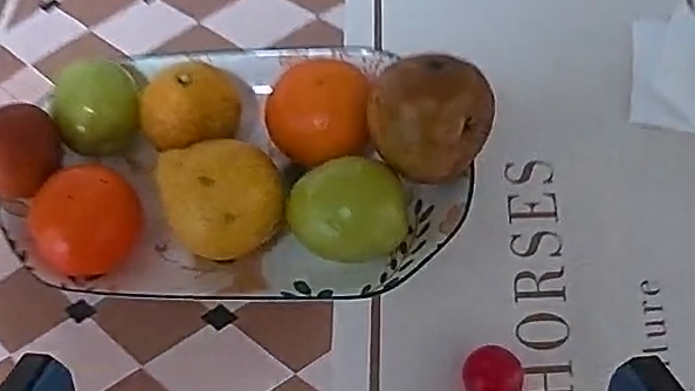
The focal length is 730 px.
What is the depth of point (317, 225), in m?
0.354
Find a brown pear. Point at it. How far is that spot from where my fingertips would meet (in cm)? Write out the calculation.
Where the fingertips would meet: at (344, 364), depth ≈ 12.9 cm
Brown pear: at (434, 115), depth ≈ 34.0 cm
Forward = object depth - fingertip depth = 34.0 - 12.9 = 21.1 cm
Right of the fingertips ≈ 4.4 cm
Down from the fingertips ≈ -6.0 cm
Distance = √(forward² + right² + down²) = √(21.1² + 4.4² + (-6.0)²) = 22.4 cm
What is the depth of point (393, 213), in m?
0.353
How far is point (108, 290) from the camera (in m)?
0.365
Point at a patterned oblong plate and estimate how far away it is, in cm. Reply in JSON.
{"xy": [438, 242], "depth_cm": 36.3}
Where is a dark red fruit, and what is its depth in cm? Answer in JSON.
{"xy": [16, 150], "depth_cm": 36.8}
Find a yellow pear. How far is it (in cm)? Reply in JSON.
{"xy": [219, 198], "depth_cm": 34.6}
